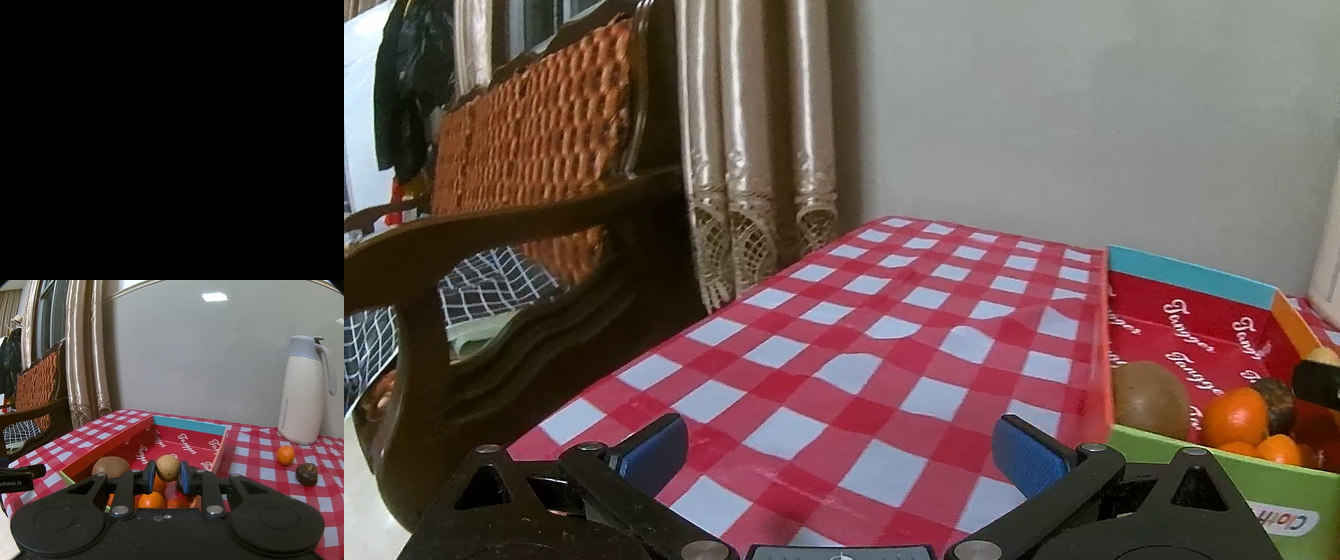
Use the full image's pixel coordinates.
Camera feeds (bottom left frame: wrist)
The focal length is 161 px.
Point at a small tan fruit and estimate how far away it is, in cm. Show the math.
Location: (168, 467)
Endpoints: (167, 454), (169, 482)
Size in pixels = √((169 − 167)² + (482 − 454)²) = 28 px
Physical size ≈ 2.2 cm
Depth = focal length × physical size / size in pixels = 161 × 2.2 / 28 = 12.7 cm
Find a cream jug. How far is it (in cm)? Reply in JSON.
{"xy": [303, 391], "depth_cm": 26.0}
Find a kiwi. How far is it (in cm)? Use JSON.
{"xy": [110, 467], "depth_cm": 20.5}
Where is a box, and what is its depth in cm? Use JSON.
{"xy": [188, 425], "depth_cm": 32.7}
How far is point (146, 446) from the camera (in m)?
0.338
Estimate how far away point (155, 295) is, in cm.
46.0
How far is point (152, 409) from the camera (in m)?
0.642
